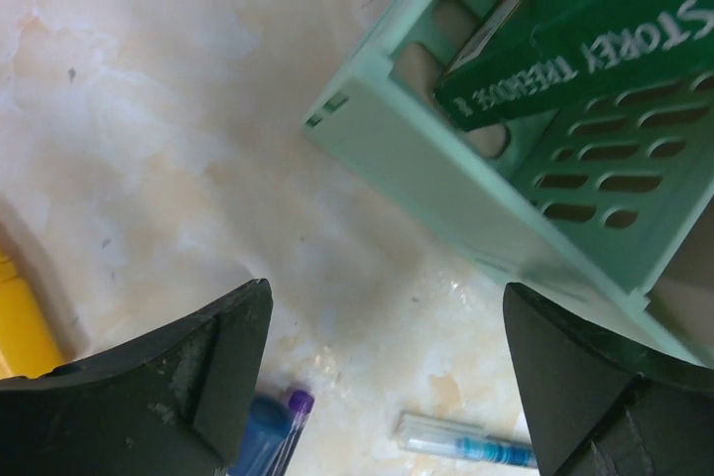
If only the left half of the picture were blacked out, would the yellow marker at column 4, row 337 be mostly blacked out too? Yes
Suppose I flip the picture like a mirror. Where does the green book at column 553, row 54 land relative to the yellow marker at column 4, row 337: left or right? Left
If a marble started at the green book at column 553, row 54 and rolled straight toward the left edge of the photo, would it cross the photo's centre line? Yes
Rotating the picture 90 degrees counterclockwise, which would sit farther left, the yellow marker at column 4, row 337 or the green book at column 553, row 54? The green book
